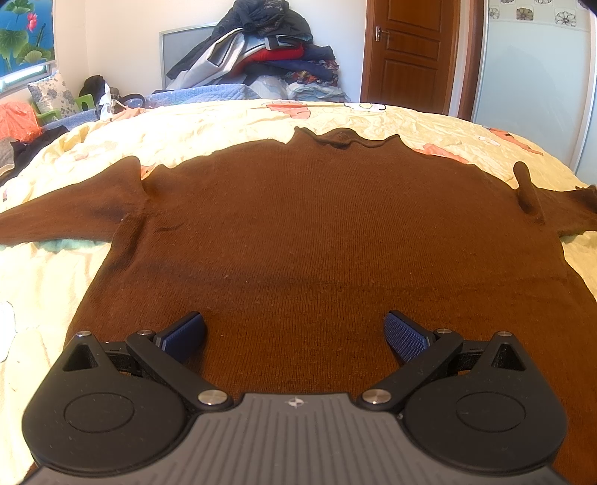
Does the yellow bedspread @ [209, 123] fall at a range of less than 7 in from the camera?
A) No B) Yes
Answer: A
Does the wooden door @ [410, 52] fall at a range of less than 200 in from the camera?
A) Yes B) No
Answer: A
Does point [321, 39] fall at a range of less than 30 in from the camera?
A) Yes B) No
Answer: B
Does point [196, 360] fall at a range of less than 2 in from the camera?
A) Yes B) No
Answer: B
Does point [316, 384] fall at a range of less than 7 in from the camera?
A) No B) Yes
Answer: B
